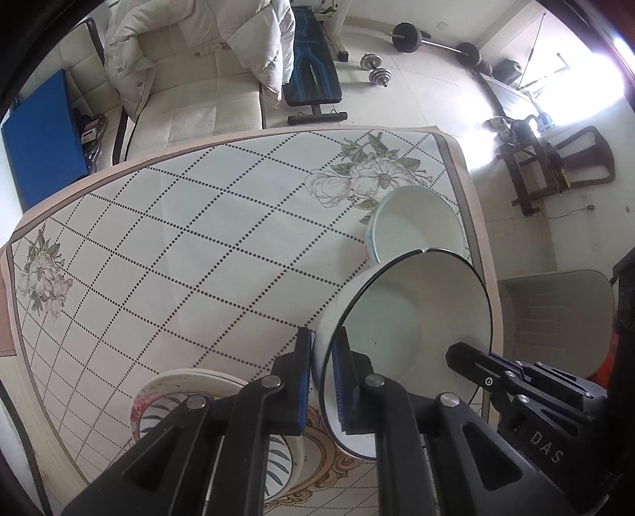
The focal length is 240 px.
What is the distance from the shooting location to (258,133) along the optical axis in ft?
0.91

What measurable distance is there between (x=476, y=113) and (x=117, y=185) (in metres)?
2.17

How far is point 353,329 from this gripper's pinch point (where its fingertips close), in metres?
0.03

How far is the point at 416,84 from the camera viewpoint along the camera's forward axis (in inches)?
47.25

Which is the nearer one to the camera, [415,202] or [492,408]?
[415,202]

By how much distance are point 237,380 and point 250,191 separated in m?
0.20

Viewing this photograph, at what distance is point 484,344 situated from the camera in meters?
0.12

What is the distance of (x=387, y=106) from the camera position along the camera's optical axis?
1.12m

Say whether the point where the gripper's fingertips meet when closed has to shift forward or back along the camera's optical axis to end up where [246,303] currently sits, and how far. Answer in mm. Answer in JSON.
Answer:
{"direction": "forward", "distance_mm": 116}

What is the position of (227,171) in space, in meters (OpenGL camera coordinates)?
(-0.104, 0.114, -0.250)

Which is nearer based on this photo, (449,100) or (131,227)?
(131,227)

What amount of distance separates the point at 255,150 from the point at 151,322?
234mm

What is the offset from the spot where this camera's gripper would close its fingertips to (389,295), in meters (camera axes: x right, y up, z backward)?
(0.045, 0.019, -0.018)

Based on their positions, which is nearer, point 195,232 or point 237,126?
point 195,232

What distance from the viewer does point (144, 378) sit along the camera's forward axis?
0.709 feet

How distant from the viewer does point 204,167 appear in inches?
9.62

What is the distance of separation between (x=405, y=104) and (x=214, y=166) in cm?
142.0

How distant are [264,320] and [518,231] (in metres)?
1.83

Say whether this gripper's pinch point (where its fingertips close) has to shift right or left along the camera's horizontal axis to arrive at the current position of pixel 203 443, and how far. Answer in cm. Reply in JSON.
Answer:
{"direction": "left", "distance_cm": 3.2}

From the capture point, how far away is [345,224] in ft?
0.89

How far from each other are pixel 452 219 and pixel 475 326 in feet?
0.49

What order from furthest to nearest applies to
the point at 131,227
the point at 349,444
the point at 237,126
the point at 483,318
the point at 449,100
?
1. the point at 449,100
2. the point at 237,126
3. the point at 131,227
4. the point at 483,318
5. the point at 349,444

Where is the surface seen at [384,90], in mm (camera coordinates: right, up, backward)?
(394, 1082, -1131)

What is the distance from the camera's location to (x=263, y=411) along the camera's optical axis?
2.46 inches

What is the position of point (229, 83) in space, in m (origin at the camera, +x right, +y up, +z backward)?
(-0.270, 0.571, -0.545)

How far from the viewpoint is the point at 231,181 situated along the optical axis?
250 millimetres

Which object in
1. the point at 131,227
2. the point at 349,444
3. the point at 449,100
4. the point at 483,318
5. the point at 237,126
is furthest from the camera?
the point at 449,100
